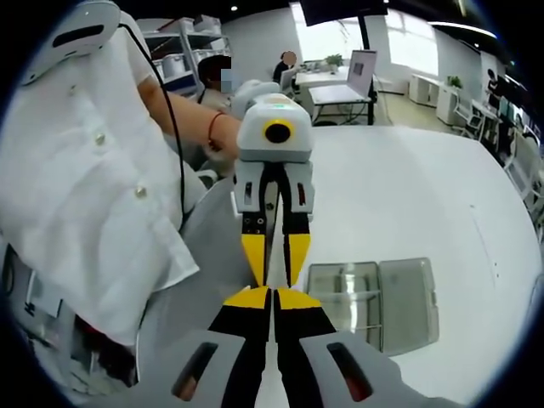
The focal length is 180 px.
What's the camera's distance to pixel (x=133, y=117), in cm?
15.7

Judging by depth only, is pixel (x=283, y=184) nearer to the viewer than pixel (x=274, y=59)?
Yes

Please estimate how far pixel (x=133, y=117) lies from pixel (x=283, y=184). [cm]
21.4

am i right that pixel (x=247, y=261) is further from camera than pixel (x=175, y=315)
Yes

Between pixel (x=298, y=70) and pixel (x=307, y=146), what's closest to the camera?
pixel (x=307, y=146)

What's the straight distance from pixel (x=274, y=59) over to pixel (x=247, y=261), in cm?
424.3

